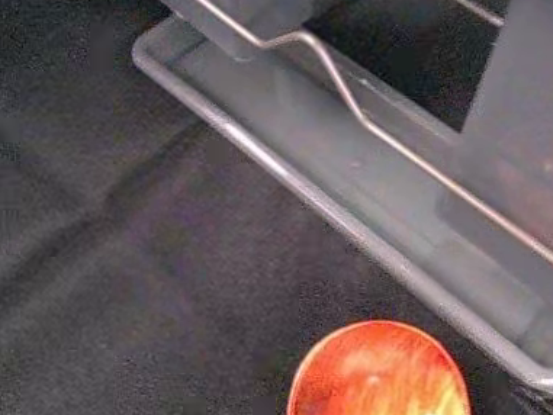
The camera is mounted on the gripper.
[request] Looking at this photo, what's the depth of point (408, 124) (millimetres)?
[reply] Point (408, 124) appears at a camera distance of 249 millimetres.
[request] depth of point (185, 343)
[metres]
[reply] Along the camera's viewing axis, point (185, 343) is 0.220 metres out.
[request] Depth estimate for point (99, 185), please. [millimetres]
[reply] In camera coordinates, point (99, 185) has a depth of 256 millimetres.
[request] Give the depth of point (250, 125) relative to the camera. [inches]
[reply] The range from the camera to point (250, 125) is 10.2 inches.
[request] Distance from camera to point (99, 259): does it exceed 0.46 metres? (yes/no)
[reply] no
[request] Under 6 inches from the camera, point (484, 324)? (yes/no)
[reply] no
